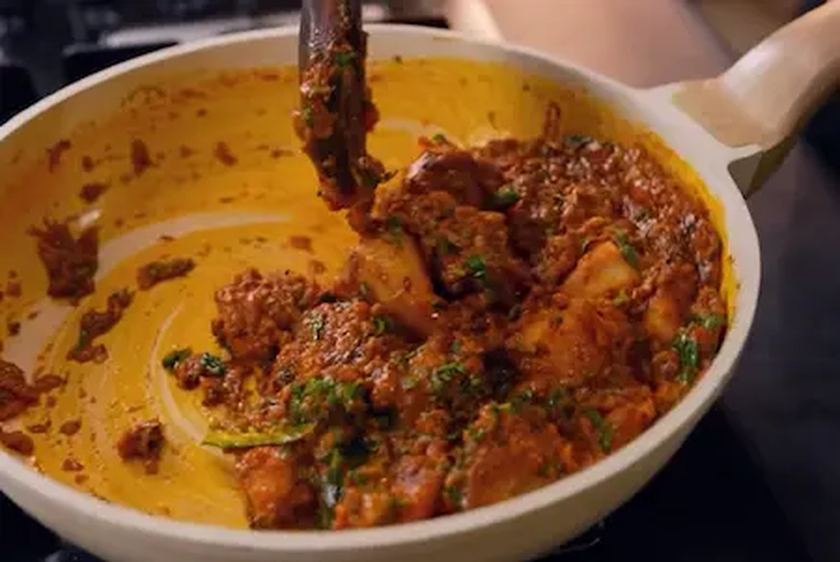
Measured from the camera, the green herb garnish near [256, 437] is 55.9 cm away.
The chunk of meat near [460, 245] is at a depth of 60.0 cm.
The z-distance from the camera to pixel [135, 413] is 60.3 cm.
